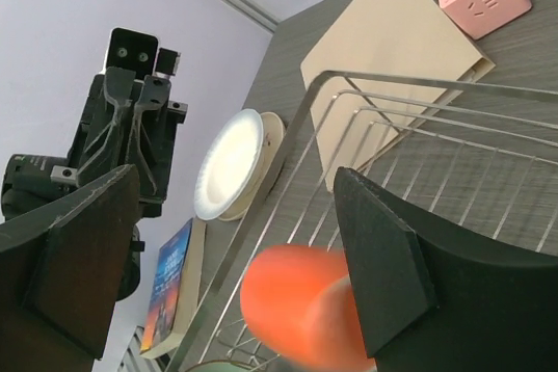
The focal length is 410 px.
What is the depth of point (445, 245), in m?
0.076
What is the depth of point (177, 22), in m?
0.865
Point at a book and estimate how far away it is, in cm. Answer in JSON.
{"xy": [174, 297], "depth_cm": 67.8}
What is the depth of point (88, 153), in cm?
28.3
